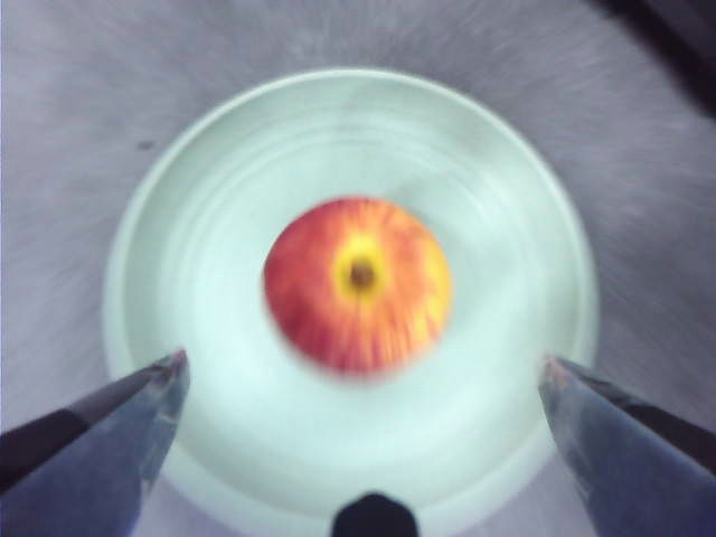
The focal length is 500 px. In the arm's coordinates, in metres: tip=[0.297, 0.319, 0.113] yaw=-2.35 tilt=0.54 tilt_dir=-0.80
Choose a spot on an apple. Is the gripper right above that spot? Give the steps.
Apple: pixel (358, 284)
Going straight down, the gripper lands at: (364, 361)
Error right in the picture: about -0.003 m
Error up in the picture: about 0.025 m
Picture right, in the arm's axes = (cos(yaw), sin(yaw)) = (cos(-2.35), sin(-2.35)) = (-0.703, -0.711)
Picture up, in the arm's axes = (-sin(yaw), cos(yaw)) = (0.711, -0.703)
Move = error right * picture right + error up * picture up = -0.003 * (-0.703, -0.711) + 0.025 * (0.711, -0.703) = (0.020, -0.015) m
New position = tip + move = (0.297, 0.319) + (0.020, -0.015) = (0.317, 0.304) m
Length of the move = sqrt(0.020^2 + (-0.015)^2) = 0.025 m
Lined up (within 0.02 m)? 0.025 >= 0.02, so no
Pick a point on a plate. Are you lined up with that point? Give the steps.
Plate: pixel (224, 200)
Going straight down, the gripper lands at: (364, 361)
Error right in the picture: about -0.067 m
Error up in the picture: about 0.073 m
Picture right, in the arm's axes = (cos(yaw), sin(yaw)) = (cos(-2.35), sin(-2.35)) = (-0.703, -0.711)
Picture up, in the arm's axes = (-sin(yaw), cos(yaw)) = (0.711, -0.703)
Move = error right * picture right + error up * picture up = -0.067 * (-0.703, -0.711) + 0.073 * (0.711, -0.703) = (0.099, -0.004) m
New position = tip + move = (0.297, 0.319) + (0.099, -0.004) = (0.396, 0.315) m
Length of the move = sqrt(0.099^2 + (-0.004)^2) = 0.099 m
Lined up (within 0.02 m)? 0.099 >= 0.02, so no
